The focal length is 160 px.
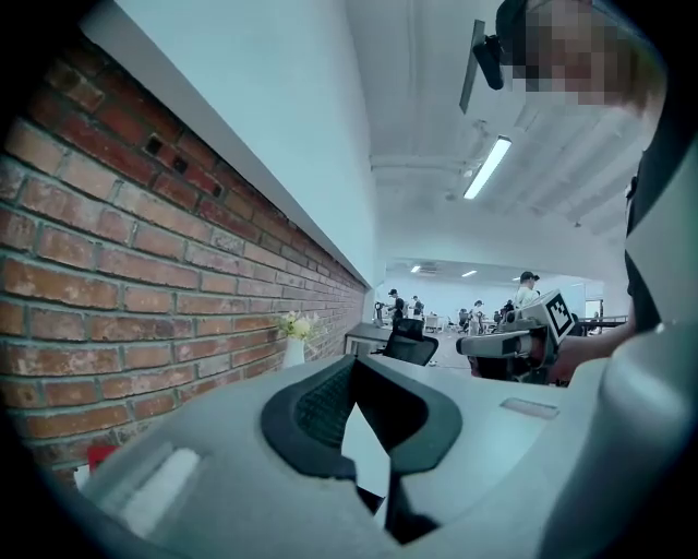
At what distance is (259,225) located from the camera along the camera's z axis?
1.661 feet

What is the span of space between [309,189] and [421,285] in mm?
5531

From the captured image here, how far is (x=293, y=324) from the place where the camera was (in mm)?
560

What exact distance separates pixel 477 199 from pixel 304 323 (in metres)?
3.869

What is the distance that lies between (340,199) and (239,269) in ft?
2.200

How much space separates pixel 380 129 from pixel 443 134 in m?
0.839

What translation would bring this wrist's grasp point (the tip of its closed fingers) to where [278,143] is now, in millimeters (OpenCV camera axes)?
(-197, -402, 233)

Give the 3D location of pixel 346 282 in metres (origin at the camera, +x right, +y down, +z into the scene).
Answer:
(-0.047, 0.067, 1.725)

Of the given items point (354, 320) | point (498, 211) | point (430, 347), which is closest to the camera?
point (430, 347)

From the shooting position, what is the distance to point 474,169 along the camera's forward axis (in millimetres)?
1495

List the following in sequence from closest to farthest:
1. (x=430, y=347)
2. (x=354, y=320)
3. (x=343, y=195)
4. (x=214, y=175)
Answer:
(x=214, y=175), (x=343, y=195), (x=430, y=347), (x=354, y=320)

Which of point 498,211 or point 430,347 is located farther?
point 498,211

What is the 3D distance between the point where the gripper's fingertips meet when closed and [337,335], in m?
1.544

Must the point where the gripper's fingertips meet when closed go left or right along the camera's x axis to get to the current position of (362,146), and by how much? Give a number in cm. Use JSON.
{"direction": "right", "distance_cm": 10.5}

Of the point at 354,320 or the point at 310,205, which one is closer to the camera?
the point at 310,205

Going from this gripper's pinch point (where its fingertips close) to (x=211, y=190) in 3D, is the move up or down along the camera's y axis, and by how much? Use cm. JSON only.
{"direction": "up", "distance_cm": 27.0}

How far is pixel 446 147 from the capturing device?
5.795ft

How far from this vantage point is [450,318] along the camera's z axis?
16.762 ft

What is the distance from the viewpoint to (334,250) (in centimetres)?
97.6

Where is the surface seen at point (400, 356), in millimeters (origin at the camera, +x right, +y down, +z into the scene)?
(434, 700, 1309)

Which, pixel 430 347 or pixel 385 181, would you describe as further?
pixel 385 181

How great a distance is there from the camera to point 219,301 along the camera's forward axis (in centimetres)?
38.3

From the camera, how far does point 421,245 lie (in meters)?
3.111

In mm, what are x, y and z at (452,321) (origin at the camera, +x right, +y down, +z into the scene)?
(3531, 1595, 5100)

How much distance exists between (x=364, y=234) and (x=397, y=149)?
144.5 centimetres

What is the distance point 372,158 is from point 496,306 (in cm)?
636.8

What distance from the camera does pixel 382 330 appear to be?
237.6cm
